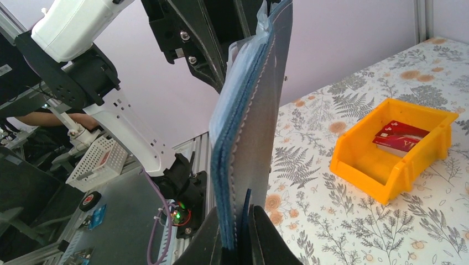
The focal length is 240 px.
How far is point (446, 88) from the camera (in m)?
0.52
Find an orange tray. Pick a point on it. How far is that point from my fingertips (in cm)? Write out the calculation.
Where the fingertips would meet: pixel (240, 218), depth ≈ 9.5 cm
Orange tray: pixel (366, 159), depth ≈ 47.4 cm
Ahead = object depth − fingertip depth = 47.4 − 9.5 = 37.9 cm
Right of the fingertips ≈ 26.2 cm
Down from the fingertips ≈ 1.7 cm
Distance = √(ahead² + right² + down²) = √(37.9² + 26.2² + 1.7²) = 46.1 cm
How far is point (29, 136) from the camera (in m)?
2.92
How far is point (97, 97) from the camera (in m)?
0.40
